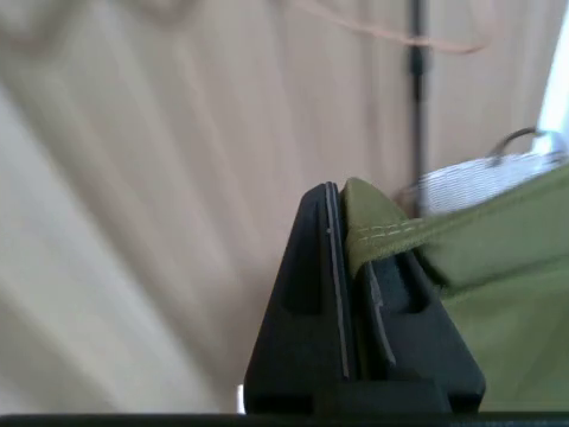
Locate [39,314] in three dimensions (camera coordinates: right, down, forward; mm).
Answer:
(-420, 175, 699)

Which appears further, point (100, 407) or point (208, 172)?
point (100, 407)

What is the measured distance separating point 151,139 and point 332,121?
1.209ft

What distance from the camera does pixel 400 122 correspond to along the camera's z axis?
0.898 m

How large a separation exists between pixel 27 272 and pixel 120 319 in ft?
0.557

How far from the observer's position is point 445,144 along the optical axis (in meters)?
1.004

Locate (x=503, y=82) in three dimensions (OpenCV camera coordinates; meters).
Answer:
(0.601, -0.361, 1.031)

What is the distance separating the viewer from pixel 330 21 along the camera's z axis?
697mm

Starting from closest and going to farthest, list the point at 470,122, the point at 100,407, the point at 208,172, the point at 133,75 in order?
1. the point at 133,75
2. the point at 208,172
3. the point at 100,407
4. the point at 470,122

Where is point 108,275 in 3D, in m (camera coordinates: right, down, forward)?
(-0.285, 0.101, 0.655)

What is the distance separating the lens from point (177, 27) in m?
0.589

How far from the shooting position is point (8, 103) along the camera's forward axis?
0.487 m

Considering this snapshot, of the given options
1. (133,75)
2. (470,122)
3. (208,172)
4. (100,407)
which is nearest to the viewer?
(133,75)

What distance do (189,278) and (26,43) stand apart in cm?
46.0

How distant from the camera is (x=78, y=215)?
1.956ft

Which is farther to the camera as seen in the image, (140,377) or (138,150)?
(140,377)

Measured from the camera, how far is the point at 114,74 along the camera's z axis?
53.9cm

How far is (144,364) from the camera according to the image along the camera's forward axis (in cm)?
82.2

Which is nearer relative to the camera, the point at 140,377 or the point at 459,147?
the point at 140,377

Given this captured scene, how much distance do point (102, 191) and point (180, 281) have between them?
237 millimetres

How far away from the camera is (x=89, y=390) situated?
830mm

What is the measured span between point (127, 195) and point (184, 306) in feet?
0.851

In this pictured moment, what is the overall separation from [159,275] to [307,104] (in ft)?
1.392
